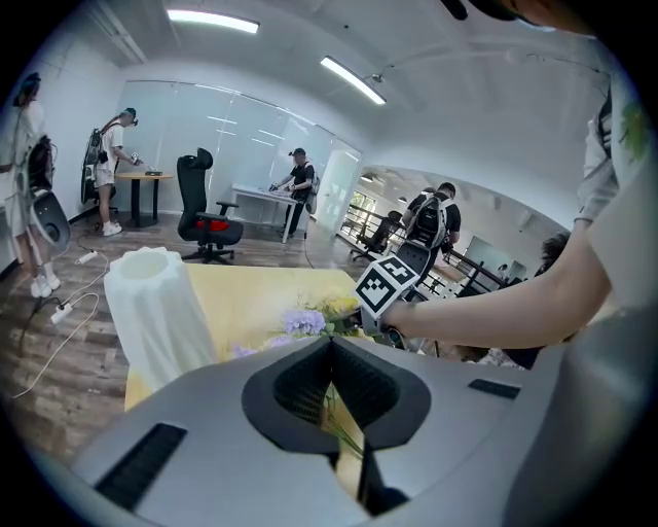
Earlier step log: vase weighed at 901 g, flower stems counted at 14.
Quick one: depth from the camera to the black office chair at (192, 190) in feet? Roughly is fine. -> 3
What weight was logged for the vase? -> 901 g
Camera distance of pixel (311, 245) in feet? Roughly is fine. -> 11
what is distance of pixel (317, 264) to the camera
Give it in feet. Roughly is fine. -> 8
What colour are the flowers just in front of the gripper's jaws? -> They are mostly light purple, with some yellow ones behind.
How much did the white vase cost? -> Can't tell from the photo
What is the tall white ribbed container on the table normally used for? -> Holding flowers
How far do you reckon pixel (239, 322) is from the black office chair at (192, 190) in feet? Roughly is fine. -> 5
